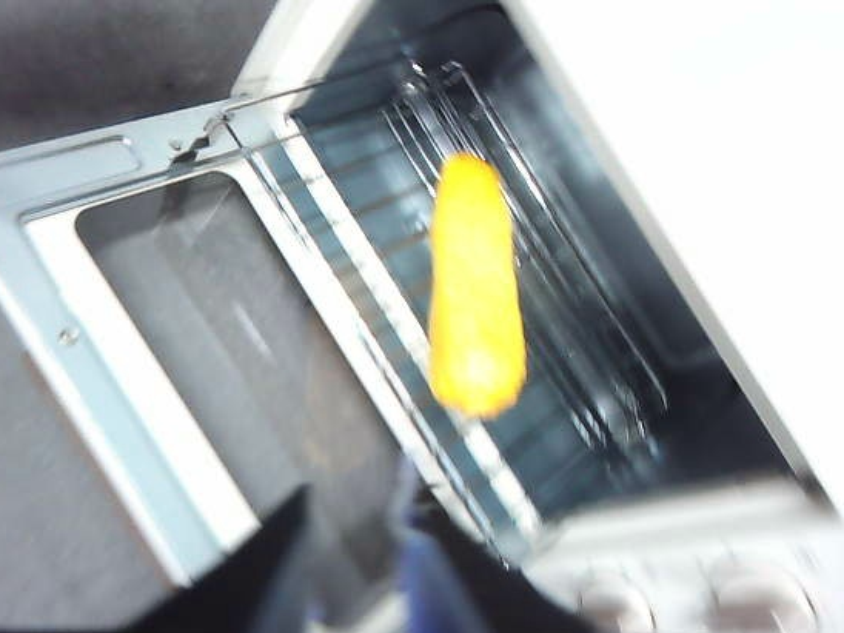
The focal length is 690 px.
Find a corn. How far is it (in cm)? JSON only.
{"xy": [478, 294], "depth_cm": 30.2}
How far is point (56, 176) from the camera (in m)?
0.294
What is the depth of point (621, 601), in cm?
32.3
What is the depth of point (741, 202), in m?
0.257
